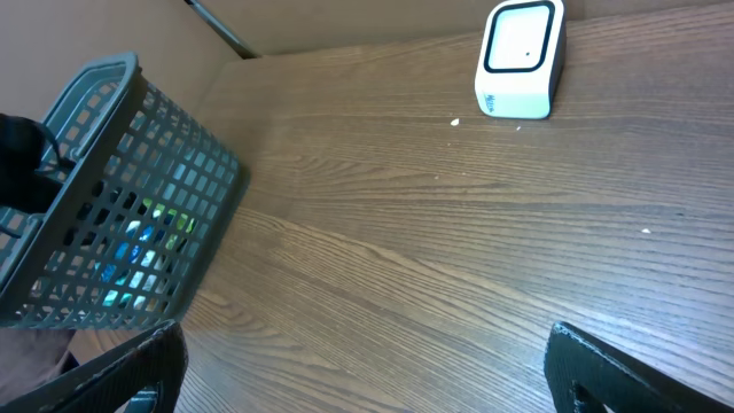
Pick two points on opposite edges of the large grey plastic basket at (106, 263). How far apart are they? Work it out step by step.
True size: about 36.1 cm
Opposite edges: (60, 327), (171, 102)
Size in the image = sqrt((171 - 60)^2 + (327 - 102)^2) = 251 px
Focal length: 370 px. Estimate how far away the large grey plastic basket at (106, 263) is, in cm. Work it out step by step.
Depth = focal length * true size / size in the image = 370 * 36.1 / 251 = 53.2 cm
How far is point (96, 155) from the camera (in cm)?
49.8
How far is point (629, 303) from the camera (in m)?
0.35
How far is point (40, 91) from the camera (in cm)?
77.8
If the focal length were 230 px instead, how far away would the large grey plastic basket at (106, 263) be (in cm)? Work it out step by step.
Depth = focal length * true size / size in the image = 230 * 36.1 / 251 = 33.1 cm
